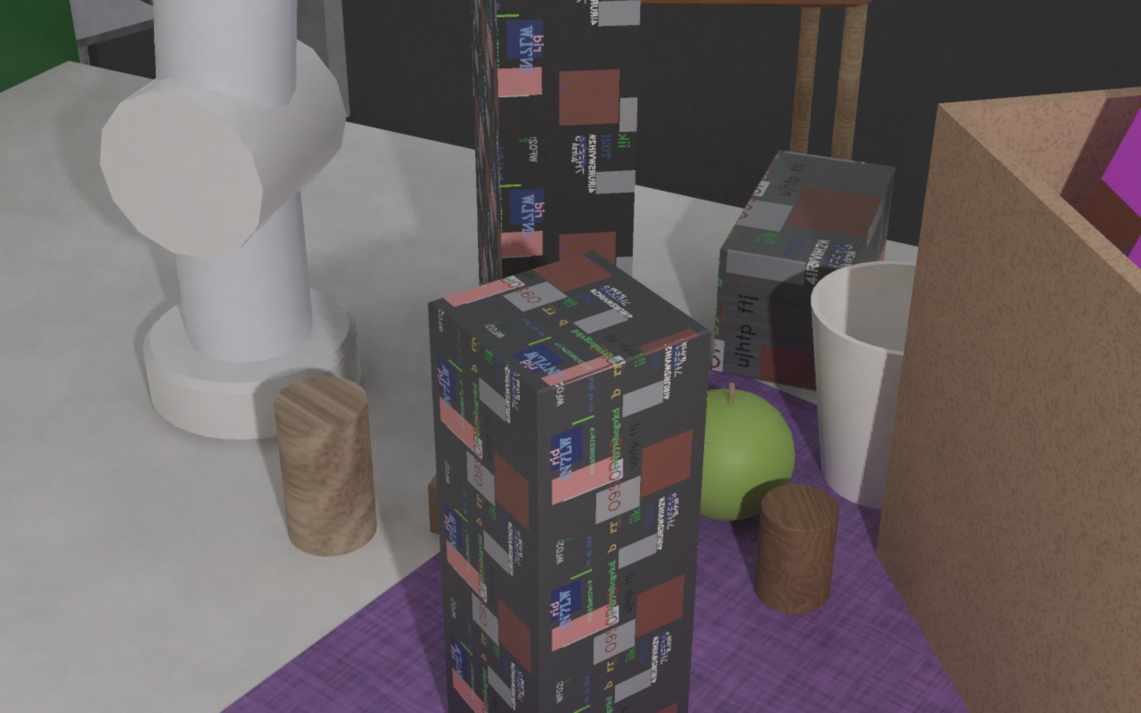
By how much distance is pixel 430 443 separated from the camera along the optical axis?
2.576 ft

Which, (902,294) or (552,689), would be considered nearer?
(552,689)

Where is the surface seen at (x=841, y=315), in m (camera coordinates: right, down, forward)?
(0.130, -0.020, 0.750)

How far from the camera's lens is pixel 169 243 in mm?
739

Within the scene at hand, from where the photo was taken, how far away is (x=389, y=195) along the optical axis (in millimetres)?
1026

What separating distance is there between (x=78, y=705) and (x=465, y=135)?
216.5cm

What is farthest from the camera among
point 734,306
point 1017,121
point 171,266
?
point 171,266

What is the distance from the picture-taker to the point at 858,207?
843mm

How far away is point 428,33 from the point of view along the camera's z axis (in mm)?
3157

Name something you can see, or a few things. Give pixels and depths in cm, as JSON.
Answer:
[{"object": "cylinder", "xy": [796, 548], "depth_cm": 65.6}]

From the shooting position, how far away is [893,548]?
68.7 centimetres

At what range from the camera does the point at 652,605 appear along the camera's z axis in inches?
21.58

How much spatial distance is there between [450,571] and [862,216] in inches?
14.41

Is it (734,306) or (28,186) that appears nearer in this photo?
(734,306)

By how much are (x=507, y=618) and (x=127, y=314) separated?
44.0 centimetres

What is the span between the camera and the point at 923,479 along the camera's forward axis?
647 millimetres

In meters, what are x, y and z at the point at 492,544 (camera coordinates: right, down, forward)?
(-0.027, 0.064, 0.530)

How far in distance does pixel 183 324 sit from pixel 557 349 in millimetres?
381
